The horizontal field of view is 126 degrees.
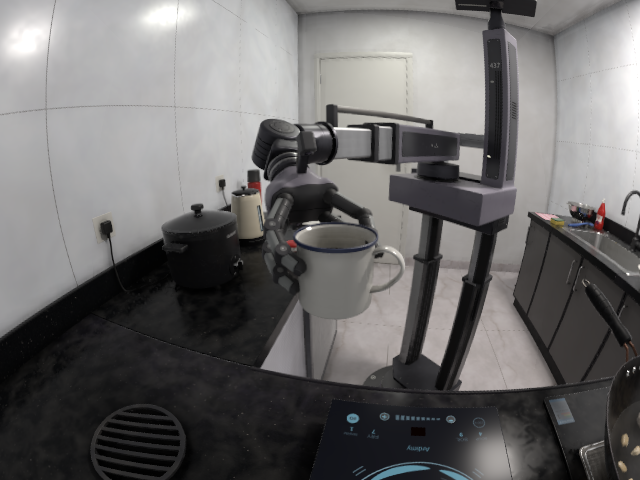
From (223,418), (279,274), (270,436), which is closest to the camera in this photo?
(279,274)

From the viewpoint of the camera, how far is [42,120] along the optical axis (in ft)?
1.504

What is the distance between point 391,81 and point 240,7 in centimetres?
148.7

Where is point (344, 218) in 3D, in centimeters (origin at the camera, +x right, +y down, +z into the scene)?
(23.9, -21.0, 281.7)

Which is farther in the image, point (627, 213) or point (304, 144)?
point (627, 213)

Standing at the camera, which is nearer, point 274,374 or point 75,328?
point 274,374

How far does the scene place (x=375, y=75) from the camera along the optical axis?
2.284 m

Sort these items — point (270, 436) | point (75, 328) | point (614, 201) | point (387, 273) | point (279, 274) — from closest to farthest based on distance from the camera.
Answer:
point (279, 274), point (270, 436), point (75, 328), point (614, 201), point (387, 273)

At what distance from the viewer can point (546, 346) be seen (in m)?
1.365

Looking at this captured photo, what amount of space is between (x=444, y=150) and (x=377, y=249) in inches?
25.33

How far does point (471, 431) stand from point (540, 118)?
289.6cm

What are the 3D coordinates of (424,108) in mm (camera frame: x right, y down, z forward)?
(931, -1171, 2289)

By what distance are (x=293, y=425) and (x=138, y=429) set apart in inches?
10.97

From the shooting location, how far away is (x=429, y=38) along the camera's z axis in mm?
2039

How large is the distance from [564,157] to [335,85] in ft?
7.387

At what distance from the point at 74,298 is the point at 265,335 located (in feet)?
1.887

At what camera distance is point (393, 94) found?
231.1 centimetres

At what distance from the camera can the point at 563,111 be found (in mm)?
1827

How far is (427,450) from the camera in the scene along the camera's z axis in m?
0.307

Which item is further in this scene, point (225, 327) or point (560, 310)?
point (560, 310)

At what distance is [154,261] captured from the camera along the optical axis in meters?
0.959

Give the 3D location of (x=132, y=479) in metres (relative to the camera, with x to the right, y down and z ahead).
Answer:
(-0.285, 0.365, 0.267)

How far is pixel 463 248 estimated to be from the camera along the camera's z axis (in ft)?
8.654
